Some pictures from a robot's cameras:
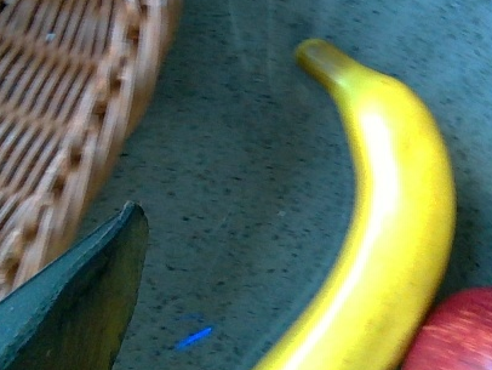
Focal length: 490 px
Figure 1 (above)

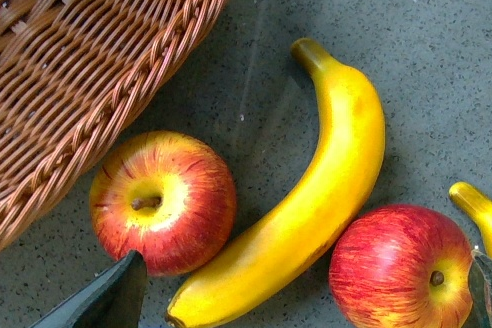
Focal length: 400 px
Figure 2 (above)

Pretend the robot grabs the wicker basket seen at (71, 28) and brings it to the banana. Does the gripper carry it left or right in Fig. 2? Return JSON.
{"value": "right"}
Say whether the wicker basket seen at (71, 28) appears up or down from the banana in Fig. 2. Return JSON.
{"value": "up"}
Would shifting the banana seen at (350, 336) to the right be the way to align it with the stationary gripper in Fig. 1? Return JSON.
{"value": false}
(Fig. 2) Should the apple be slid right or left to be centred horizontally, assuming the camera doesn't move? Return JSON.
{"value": "left"}
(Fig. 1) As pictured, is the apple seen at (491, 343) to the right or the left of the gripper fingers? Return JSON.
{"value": "right"}
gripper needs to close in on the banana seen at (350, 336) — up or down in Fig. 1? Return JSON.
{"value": "down"}
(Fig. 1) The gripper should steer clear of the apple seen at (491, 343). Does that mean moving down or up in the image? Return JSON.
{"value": "up"}
